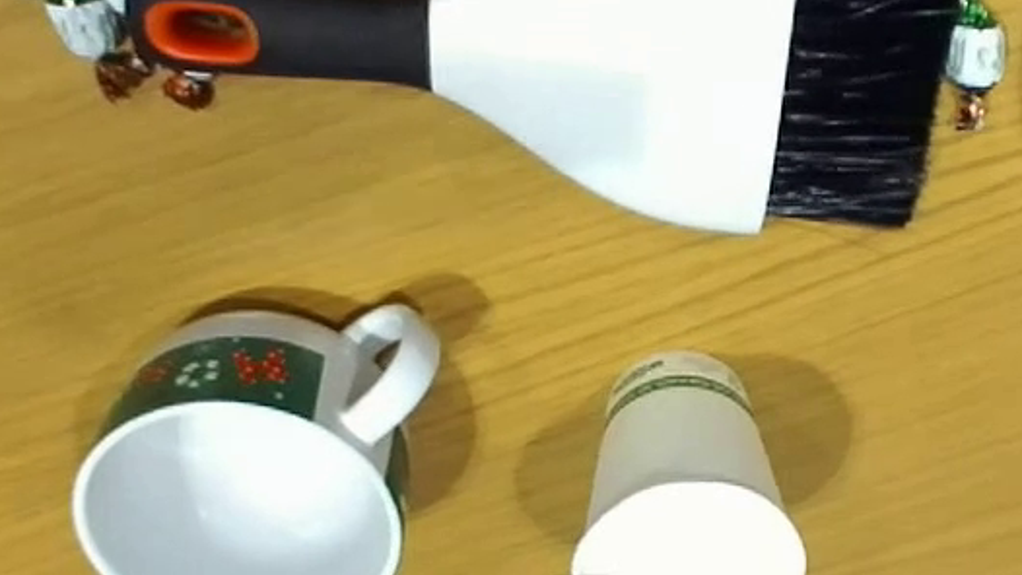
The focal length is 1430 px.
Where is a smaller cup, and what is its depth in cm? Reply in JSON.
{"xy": [690, 544], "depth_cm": 53.8}
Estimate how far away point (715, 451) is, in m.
0.548
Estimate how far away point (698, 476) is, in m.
0.528
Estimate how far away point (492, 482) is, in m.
0.654
